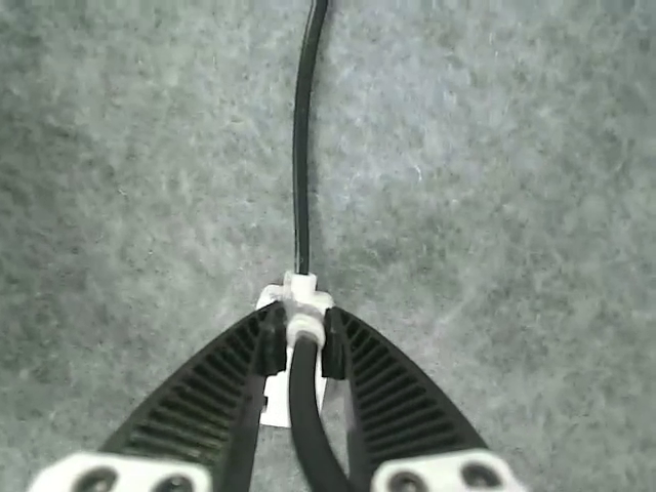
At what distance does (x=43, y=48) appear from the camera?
163 mm

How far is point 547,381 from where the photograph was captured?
0.192m

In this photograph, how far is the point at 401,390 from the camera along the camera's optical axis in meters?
0.099

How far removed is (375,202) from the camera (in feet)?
0.579

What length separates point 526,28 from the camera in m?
0.168

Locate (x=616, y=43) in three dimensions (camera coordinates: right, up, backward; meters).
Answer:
(0.102, 0.075, -0.170)

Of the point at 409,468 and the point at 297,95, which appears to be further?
the point at 297,95

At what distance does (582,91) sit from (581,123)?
0.011 m

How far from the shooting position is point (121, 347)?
184 millimetres

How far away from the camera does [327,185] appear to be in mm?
175

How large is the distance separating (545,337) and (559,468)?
0.199 ft

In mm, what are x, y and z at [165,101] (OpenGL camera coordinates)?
(-62, 52, -168)

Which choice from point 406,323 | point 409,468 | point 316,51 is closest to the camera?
point 409,468

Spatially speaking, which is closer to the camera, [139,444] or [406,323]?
[139,444]

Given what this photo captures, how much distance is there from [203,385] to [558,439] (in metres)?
0.167

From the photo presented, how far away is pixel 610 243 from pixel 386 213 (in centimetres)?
8.9

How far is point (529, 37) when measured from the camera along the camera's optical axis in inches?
6.63

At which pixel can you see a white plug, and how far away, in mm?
[298, 290], 160 mm
